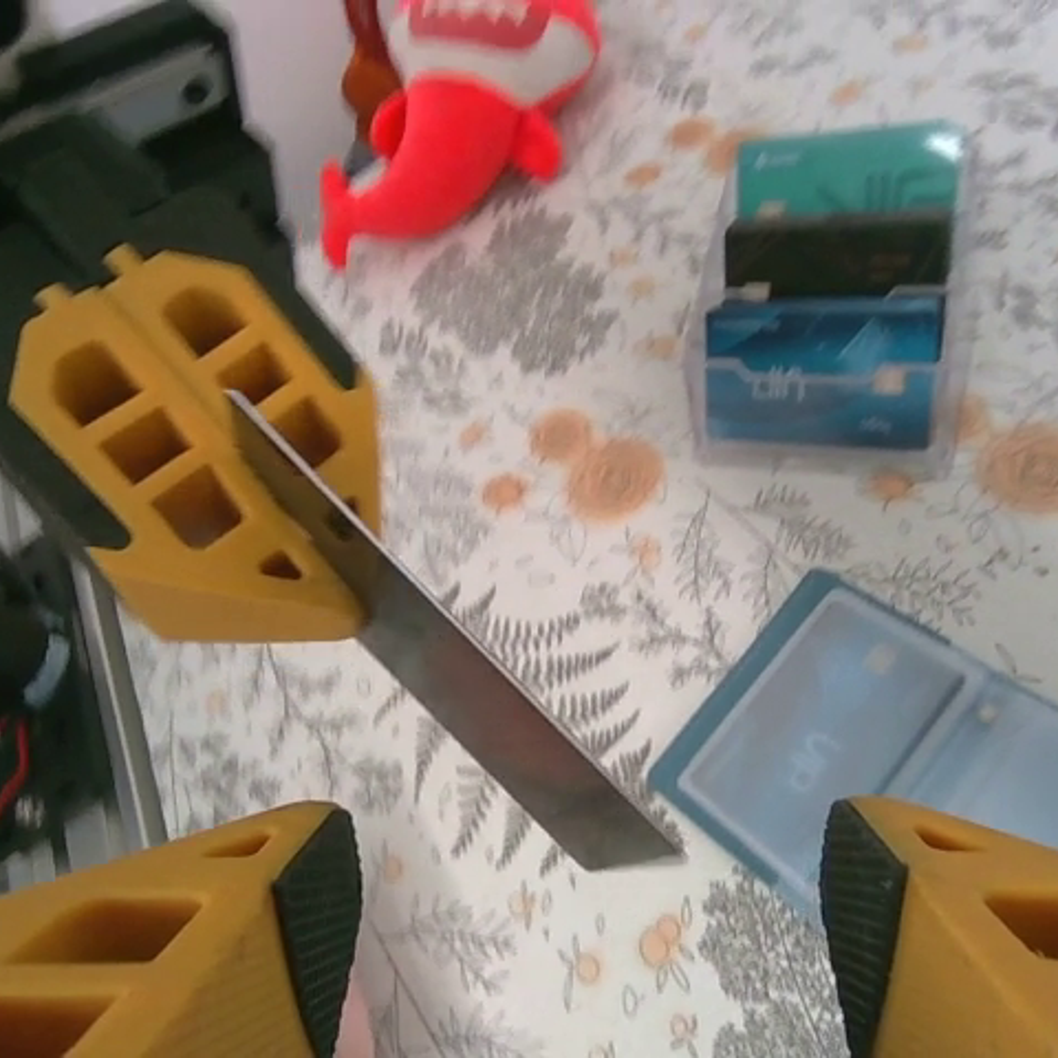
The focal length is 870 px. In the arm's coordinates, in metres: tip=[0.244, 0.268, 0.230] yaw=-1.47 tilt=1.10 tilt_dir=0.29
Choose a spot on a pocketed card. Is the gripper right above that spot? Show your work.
Pocketed card: pixel (845, 704)
Where the gripper would land: (836, 1022)
Error right in the picture ~ 0.020 m
Error up in the picture ~ 0.095 m
Picture right, in the arm's axes = (cos(yaw), sin(yaw)) = (cos(-1.47), sin(-1.47)) = (0.101, -0.995)
Picture up, in the arm's axes = (-sin(yaw), cos(yaw)) = (0.995, 0.101)
Move = error right * picture right + error up * picture up = 0.020 * (0.101, -0.995) + 0.095 * (0.995, 0.101) = (0.097, -0.010) m
Goal = tip + move = (0.244, 0.268) + (0.097, -0.010) = (0.341, 0.258) m
Distance to move = sqrt(0.097**2 + (-0.010)**2) = 0.098 m
Lined up (within 0.02 m)? 0.098 >= 0.02, so no
